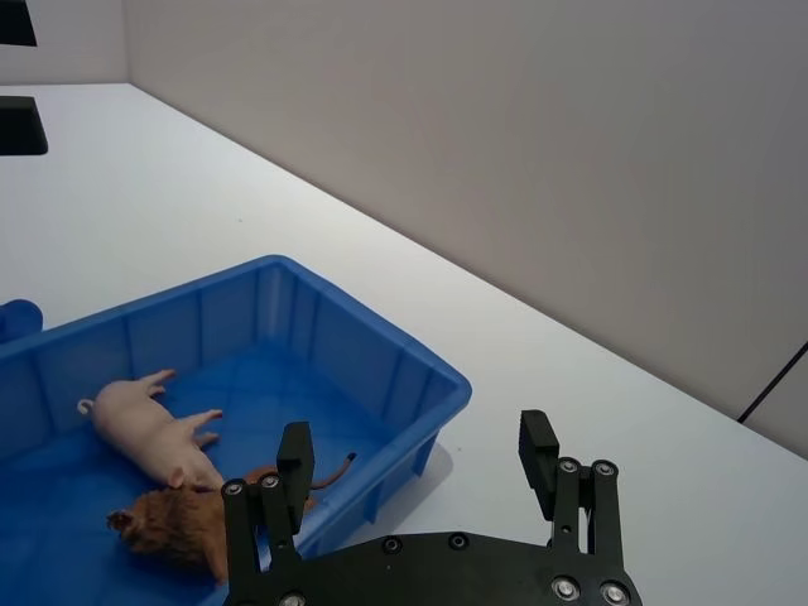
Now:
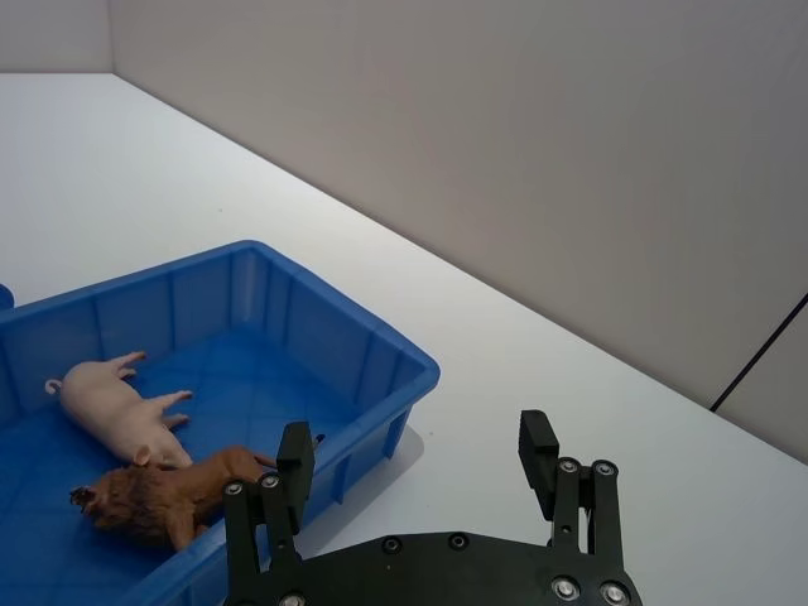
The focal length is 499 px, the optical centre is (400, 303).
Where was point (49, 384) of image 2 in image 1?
[82, 404]
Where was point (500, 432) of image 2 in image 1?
hidden
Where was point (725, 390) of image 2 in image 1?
[753, 402]
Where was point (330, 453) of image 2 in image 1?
[366, 476]
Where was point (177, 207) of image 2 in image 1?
[197, 218]
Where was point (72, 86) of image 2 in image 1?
[90, 97]
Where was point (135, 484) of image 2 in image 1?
[172, 508]
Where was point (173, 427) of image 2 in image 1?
[204, 446]
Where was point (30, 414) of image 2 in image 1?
[63, 434]
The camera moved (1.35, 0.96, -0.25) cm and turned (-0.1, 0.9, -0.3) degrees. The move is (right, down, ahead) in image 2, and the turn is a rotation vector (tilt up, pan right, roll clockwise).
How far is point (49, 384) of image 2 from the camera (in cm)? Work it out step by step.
In image 1: (82, 404)
Lens distortion: small
With the camera's turn undone = (82, 404) rotated by (0.1, -0.9, 0.3) degrees = (70, 402)
Shift in x = 70 - 49 = 21 px
Pixels from centre = 70 - 400 = -330 px
Depth = (focal length × move right - pixels from centre × move ahead) / shift = (499 × 1.35 - (-330) × (-0.25)) / 21 = (673.65 - 82.5) / 21 = 591.15 / 21 = 28.1 cm
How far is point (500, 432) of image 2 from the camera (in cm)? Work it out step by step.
In image 1: hidden, so can't triangulate
Estimated depth ≈ 36.1 cm
